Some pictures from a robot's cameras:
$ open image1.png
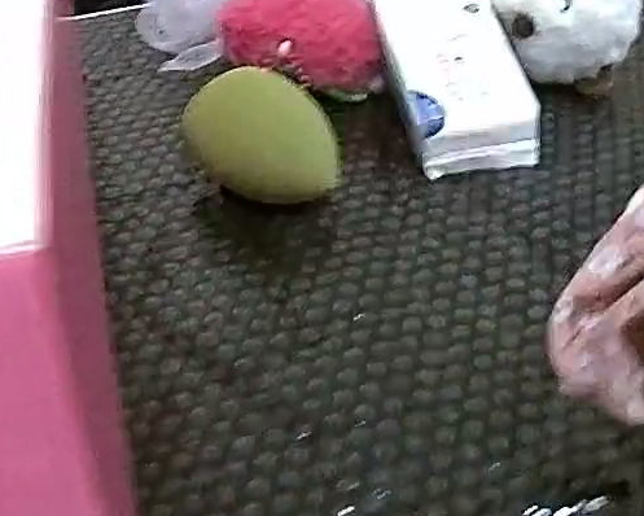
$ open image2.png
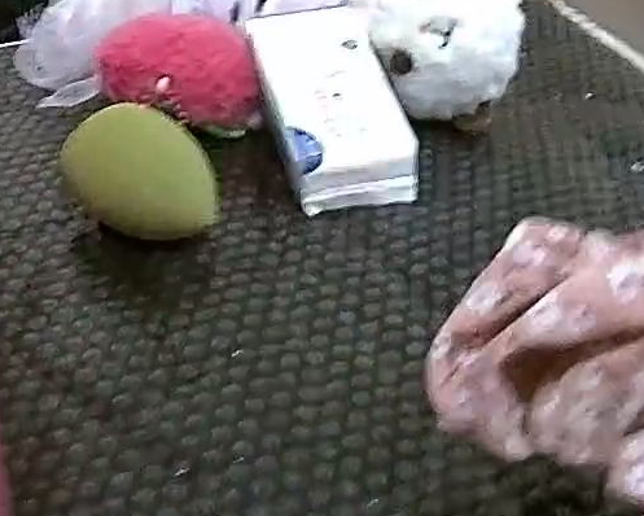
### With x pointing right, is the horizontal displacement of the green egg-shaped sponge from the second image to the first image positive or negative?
positive

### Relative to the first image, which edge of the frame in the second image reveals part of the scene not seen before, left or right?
right

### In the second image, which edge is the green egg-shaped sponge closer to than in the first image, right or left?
left

